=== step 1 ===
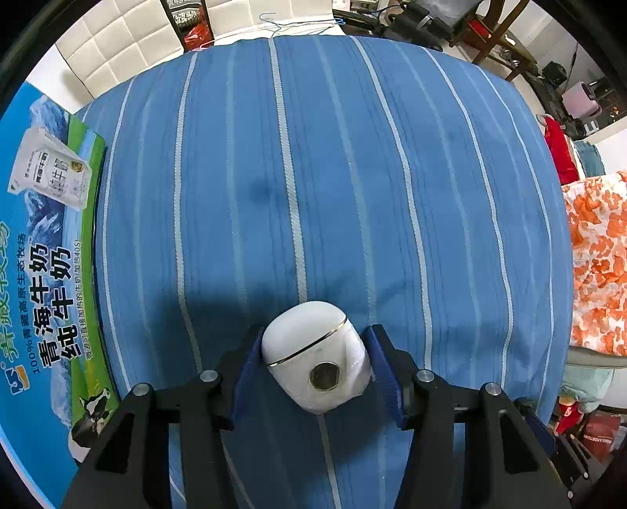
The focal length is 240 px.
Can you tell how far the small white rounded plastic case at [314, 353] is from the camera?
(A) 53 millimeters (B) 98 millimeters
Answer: B
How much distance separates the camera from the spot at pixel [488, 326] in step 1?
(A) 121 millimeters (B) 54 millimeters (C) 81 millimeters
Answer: A
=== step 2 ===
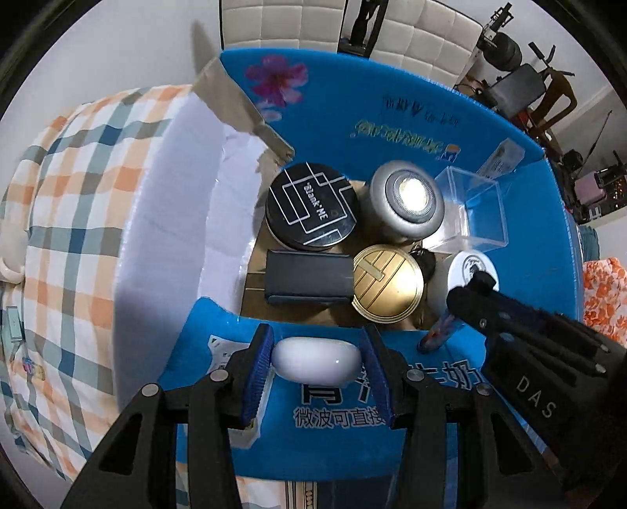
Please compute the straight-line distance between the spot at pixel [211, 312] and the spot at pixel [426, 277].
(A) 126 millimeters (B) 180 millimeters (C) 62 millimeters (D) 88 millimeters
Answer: B
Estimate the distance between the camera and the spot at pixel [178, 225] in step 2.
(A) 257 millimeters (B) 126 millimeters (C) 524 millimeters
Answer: B
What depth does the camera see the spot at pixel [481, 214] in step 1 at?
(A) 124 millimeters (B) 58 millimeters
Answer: A
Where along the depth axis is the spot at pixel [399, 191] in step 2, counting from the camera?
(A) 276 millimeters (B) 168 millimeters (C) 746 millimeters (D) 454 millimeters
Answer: B
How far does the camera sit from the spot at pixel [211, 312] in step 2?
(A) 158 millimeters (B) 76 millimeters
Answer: A
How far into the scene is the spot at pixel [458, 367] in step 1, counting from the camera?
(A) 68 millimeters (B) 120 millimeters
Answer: B
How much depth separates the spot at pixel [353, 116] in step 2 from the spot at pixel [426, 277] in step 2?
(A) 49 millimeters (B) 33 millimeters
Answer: B
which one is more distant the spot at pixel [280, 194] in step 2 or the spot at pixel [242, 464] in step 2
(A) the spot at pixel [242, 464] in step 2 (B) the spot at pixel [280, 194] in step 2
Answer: B
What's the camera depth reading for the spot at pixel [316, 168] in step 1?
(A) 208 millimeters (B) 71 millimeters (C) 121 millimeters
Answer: C
